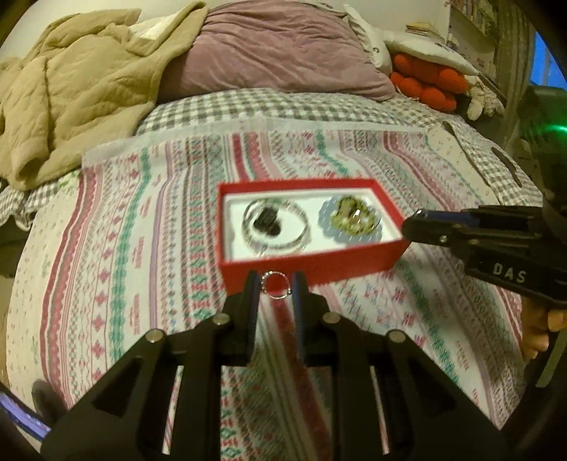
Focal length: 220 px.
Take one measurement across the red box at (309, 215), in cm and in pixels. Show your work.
Physical size ≈ 10.7 cm
Edges: (306, 179), (317, 284)
Size in the image = √((317 − 306)² + (284 − 179)²) = 106 px
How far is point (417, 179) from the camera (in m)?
0.328
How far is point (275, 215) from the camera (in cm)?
19.2
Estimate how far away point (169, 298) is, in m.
0.176
